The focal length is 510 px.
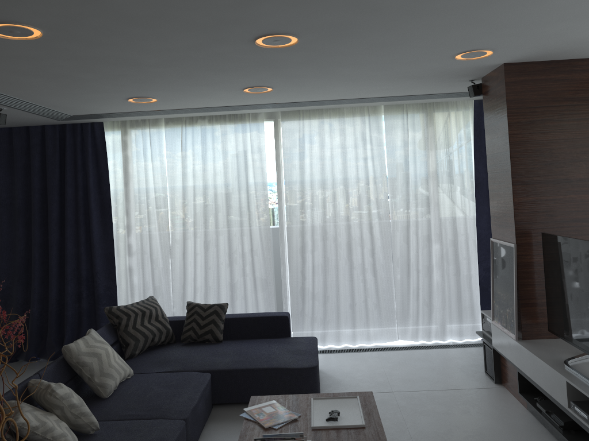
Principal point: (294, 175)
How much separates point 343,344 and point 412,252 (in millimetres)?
1230

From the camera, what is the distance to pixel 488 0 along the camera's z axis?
245cm

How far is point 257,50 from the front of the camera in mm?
3094

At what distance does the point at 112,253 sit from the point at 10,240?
1.14m

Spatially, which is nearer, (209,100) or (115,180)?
(209,100)

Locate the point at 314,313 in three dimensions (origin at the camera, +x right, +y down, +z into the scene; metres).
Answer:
(0.21, 1.48, 5.43)

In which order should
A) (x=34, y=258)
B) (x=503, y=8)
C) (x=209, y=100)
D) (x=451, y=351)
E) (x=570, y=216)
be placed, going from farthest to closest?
(x=34, y=258), (x=451, y=351), (x=209, y=100), (x=570, y=216), (x=503, y=8)

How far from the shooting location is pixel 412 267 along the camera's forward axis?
214 inches

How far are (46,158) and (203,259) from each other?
6.68 feet

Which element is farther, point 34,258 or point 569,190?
point 34,258

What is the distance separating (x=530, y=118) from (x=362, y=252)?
2.32 m

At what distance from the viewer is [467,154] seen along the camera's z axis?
5439mm

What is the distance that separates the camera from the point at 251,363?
4105mm

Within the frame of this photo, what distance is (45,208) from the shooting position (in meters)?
5.60

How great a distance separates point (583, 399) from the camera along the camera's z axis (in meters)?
2.96

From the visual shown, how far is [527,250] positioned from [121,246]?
13.4ft

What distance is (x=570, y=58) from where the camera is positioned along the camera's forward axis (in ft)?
12.3

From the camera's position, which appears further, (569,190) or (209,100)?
(209,100)

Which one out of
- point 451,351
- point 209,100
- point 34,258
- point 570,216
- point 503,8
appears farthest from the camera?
point 34,258

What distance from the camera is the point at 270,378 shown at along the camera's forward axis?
4.01 m

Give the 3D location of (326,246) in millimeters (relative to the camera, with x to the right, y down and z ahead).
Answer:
(347, 758, 5432)

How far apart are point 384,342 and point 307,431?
275cm

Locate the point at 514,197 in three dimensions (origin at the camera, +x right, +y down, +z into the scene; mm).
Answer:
(1624, 167, 3750)
